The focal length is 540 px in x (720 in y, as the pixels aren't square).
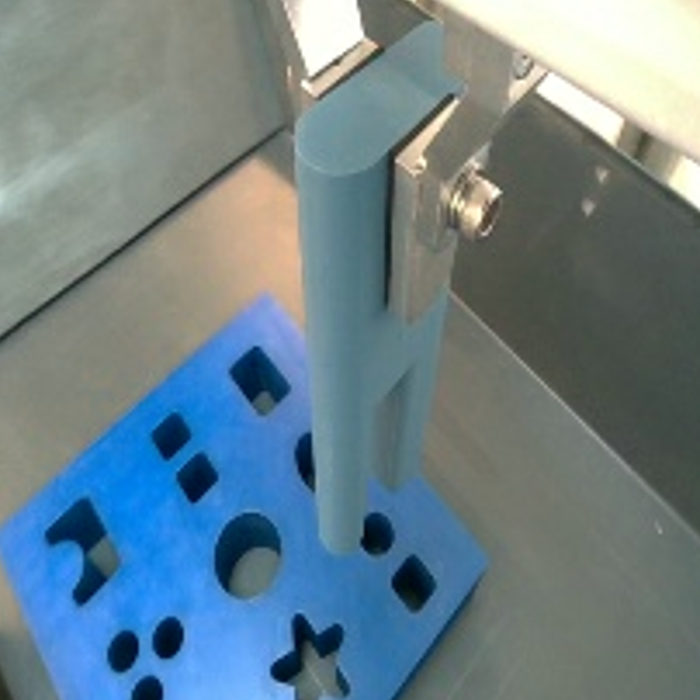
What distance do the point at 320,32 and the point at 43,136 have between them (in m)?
0.44

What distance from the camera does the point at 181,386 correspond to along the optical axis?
15.42 inches

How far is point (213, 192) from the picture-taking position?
21.71 inches

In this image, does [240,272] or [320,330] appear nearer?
[320,330]

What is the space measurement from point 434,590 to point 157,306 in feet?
1.01

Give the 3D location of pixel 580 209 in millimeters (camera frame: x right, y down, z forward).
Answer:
(165, -75, 387)

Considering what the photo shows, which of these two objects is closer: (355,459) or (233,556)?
(355,459)

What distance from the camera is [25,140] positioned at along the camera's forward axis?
1.516 ft

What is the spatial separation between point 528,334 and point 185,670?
0.32 m

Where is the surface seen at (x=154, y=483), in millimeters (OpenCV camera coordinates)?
(-131, 67, 359)

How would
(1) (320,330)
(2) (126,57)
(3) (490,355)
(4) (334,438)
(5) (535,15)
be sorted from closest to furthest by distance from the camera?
(5) (535,15) < (1) (320,330) < (4) (334,438) < (3) (490,355) < (2) (126,57)

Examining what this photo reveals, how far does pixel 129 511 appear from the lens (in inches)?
13.78

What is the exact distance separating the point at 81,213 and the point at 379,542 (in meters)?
0.35

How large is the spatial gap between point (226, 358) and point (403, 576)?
17.3 cm

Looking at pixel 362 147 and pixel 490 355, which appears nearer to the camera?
pixel 362 147

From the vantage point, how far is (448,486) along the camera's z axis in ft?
1.35

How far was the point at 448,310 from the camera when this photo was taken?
48.9 centimetres

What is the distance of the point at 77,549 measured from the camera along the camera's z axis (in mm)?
339

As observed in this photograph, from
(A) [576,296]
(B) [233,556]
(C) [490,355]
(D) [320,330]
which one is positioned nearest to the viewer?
(D) [320,330]

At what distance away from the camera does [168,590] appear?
0.33 metres

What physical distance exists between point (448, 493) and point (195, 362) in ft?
0.67

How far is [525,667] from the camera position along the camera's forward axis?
355mm

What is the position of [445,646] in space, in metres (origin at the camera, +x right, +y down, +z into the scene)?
(0.065, 0.150, 0.361)
